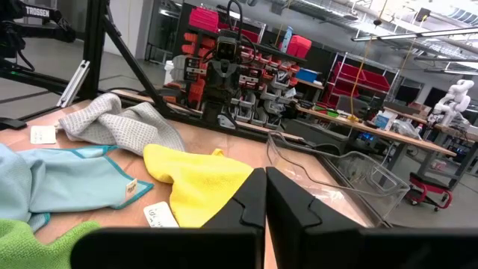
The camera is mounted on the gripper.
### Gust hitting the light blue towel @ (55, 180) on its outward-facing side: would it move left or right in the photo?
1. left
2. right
2

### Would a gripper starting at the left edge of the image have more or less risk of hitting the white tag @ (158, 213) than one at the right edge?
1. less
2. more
2

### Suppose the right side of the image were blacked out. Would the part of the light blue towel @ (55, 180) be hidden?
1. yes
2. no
2

